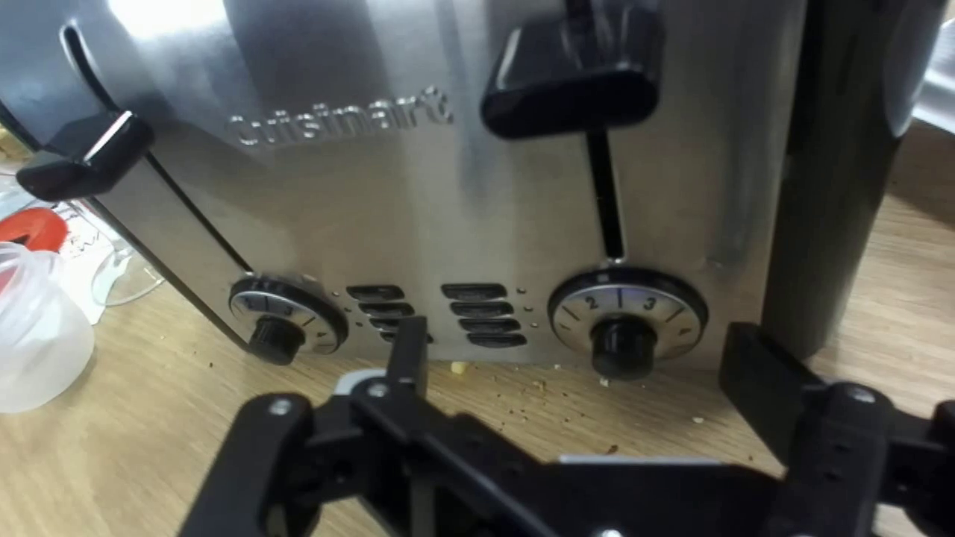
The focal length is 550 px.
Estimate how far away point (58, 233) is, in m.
0.439
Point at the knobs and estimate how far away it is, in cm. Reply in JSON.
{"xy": [624, 346], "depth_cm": 17.1}
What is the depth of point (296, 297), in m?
0.215
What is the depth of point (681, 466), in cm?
9.5
